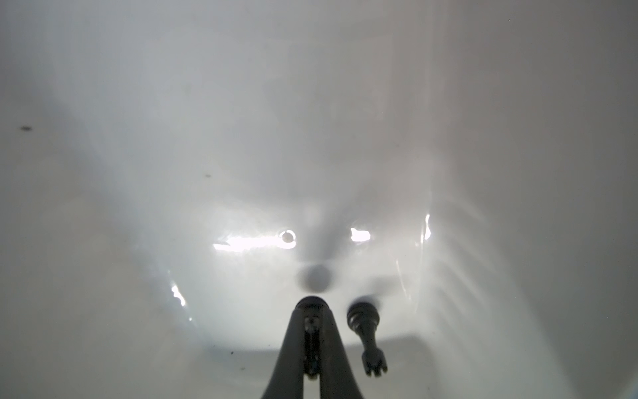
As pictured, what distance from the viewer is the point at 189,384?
13.0cm

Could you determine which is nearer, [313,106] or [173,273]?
[313,106]

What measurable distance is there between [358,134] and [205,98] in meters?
0.057

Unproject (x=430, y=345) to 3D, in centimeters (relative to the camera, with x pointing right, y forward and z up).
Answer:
(7.2, 13.5, -8.6)

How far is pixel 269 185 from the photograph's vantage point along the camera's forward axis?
3.75 inches

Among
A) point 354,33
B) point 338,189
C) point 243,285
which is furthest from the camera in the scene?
point 243,285

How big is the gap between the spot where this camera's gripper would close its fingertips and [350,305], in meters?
0.040

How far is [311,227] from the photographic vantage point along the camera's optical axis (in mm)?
104

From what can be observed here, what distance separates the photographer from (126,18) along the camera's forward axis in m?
0.070

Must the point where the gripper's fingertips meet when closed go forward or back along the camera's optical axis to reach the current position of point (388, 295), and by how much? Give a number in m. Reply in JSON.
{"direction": "forward", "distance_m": 0.029}

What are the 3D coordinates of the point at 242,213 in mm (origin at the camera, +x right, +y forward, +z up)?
(-31, 101, -8)

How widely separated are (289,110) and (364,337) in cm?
10.8

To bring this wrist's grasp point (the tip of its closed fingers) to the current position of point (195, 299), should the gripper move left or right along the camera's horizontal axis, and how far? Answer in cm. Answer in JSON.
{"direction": "left", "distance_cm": 6.2}

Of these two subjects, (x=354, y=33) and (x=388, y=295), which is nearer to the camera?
(x=354, y=33)

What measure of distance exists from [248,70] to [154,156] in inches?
1.94

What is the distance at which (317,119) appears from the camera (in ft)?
0.277

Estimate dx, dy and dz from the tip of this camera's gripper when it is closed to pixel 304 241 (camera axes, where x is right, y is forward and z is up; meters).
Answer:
(-0.002, 0.013, 0.029)

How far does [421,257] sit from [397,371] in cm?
8.6

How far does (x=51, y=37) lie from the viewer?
7.1 cm

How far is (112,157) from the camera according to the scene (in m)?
0.088

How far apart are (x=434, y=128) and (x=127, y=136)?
116mm

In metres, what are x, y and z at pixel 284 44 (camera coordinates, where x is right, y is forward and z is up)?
(-0.009, 0.074, 0.046)

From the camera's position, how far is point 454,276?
102 mm

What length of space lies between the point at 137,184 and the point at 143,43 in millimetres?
50

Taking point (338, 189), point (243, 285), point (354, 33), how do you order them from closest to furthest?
point (354, 33), point (338, 189), point (243, 285)

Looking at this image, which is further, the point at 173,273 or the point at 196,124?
the point at 173,273

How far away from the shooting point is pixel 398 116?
8.4 centimetres
